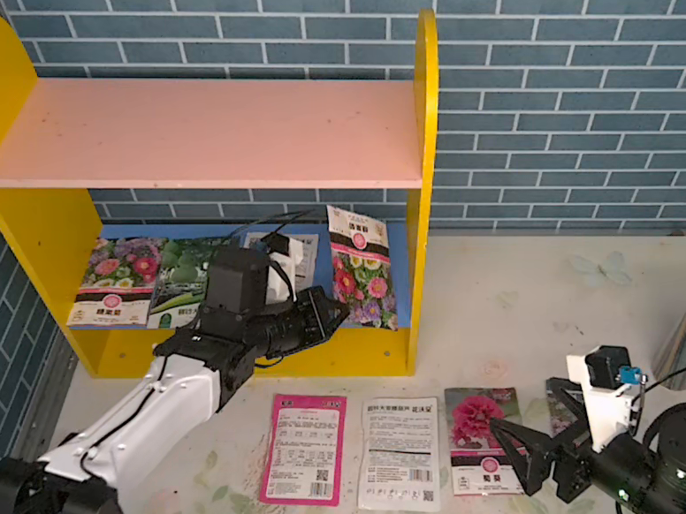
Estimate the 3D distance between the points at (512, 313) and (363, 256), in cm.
32.3
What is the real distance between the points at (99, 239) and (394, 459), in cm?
57.2
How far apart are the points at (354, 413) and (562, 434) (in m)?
0.462
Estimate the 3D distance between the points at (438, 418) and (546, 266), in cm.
38.8
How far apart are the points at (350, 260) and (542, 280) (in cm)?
41.2
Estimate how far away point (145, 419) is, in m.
0.532
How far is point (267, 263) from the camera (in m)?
0.693
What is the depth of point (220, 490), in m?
0.910
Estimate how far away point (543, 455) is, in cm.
57.6
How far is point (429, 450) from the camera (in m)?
0.954
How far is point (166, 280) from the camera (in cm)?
96.7
